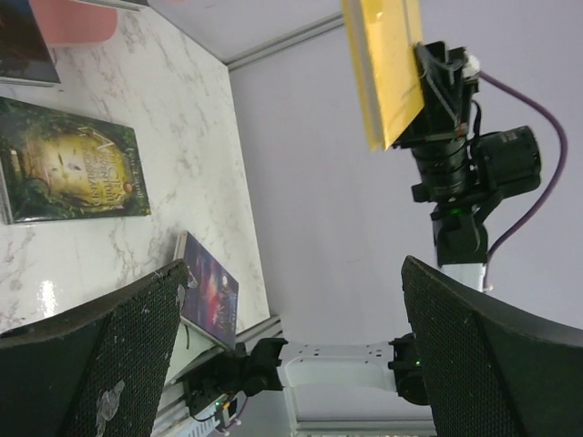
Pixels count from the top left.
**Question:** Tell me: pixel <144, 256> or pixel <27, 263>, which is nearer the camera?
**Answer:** Pixel <27, 263>.

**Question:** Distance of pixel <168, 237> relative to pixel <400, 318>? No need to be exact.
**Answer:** 58 cm.

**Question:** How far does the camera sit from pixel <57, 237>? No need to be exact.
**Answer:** 45 cm.

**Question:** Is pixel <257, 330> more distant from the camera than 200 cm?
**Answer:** No.

